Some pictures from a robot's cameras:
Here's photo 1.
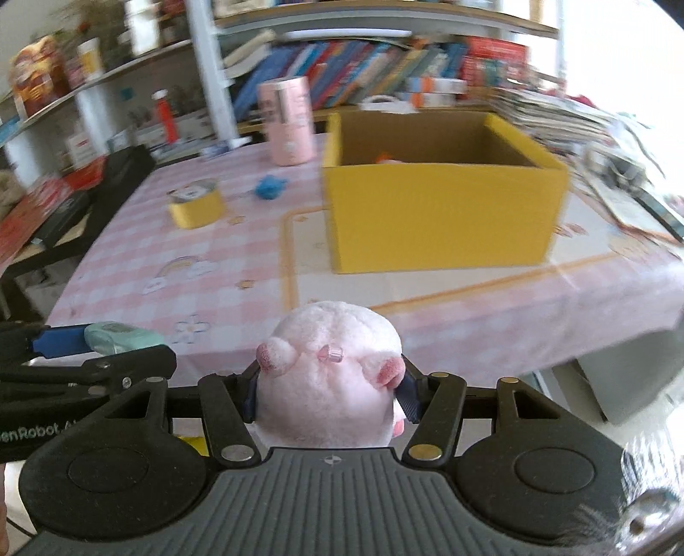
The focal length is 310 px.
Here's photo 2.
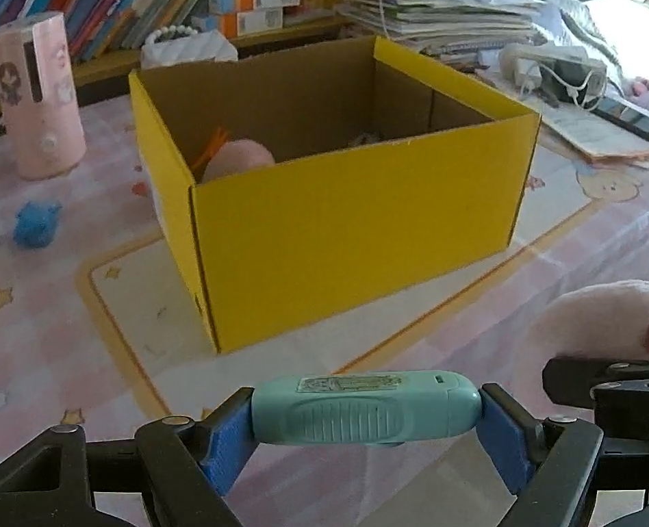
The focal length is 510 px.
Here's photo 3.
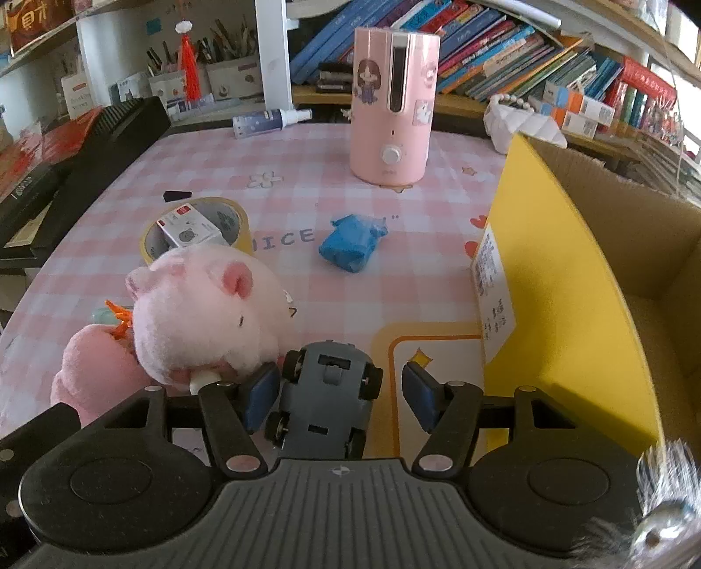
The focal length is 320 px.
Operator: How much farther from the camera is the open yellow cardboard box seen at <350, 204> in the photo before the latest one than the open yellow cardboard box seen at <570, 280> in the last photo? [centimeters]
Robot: 17.1 centimetres.
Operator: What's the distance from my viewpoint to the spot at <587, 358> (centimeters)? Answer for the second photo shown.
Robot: Approximately 16.3 centimetres.
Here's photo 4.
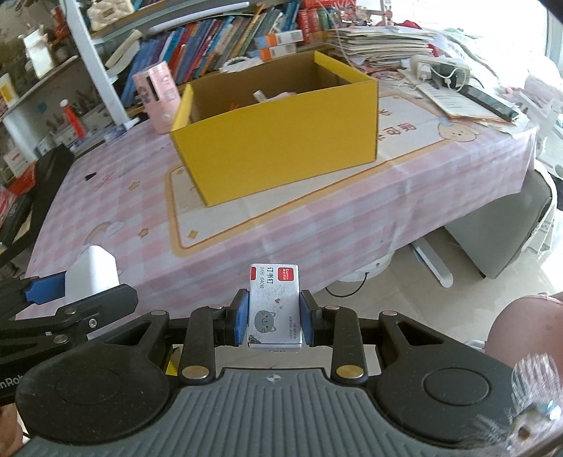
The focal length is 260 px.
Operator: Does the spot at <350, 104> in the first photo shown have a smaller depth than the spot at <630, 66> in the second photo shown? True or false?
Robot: True.
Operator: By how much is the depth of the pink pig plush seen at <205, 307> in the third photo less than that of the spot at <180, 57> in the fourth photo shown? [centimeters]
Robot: 51.4 centimetres.
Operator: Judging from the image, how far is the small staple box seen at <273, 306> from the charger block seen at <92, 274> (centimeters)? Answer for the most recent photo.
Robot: Approximately 11.4 centimetres.
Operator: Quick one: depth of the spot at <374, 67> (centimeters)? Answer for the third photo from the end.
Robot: Approximately 47.4 centimetres.
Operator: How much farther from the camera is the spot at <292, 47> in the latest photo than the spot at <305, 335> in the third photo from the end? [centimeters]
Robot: 36.0 centimetres.
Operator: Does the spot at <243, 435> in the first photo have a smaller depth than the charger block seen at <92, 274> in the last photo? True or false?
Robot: True.
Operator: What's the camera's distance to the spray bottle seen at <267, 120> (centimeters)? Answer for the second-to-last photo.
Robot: Approximately 41.6 centimetres.
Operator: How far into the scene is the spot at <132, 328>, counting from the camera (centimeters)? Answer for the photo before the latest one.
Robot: Approximately 15.0 centimetres.
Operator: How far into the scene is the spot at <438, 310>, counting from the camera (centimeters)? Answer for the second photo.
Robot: Approximately 33.7 centimetres.
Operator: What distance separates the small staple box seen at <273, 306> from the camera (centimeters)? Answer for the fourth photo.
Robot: Approximately 12.4 centimetres.
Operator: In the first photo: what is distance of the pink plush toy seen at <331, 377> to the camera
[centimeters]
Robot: Approximately 9.3 centimetres.
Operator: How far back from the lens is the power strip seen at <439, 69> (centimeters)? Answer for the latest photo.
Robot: Approximately 44.9 centimetres.
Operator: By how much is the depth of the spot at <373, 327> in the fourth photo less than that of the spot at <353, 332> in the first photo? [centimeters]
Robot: 2.0 centimetres.
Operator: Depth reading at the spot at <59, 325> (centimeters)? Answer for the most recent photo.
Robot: Approximately 7.9 centimetres.
